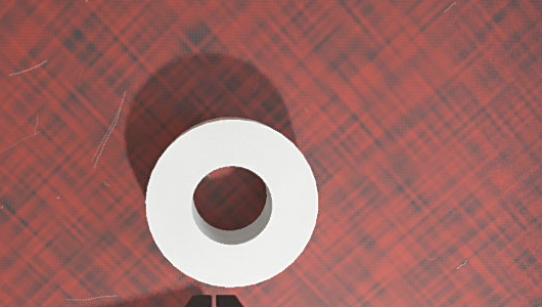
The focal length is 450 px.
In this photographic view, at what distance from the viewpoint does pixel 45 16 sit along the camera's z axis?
0.17m

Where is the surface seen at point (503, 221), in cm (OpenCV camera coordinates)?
(10.0, 3.0, 21.3)

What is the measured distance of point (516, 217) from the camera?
0.700 feet

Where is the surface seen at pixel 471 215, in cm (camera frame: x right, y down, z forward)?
(8.6, 2.7, 21.0)

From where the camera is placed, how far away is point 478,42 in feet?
0.66

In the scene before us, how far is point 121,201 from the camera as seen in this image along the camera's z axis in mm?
189

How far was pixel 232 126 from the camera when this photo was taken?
0.565ft

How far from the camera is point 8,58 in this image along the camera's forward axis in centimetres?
17.5

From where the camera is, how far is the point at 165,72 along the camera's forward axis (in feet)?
0.60

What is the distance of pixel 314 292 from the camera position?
20.6 centimetres

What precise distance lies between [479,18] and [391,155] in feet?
0.21

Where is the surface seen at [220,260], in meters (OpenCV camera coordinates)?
(-0.021, 0.043, 0.178)

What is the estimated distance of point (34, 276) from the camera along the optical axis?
18.8 cm
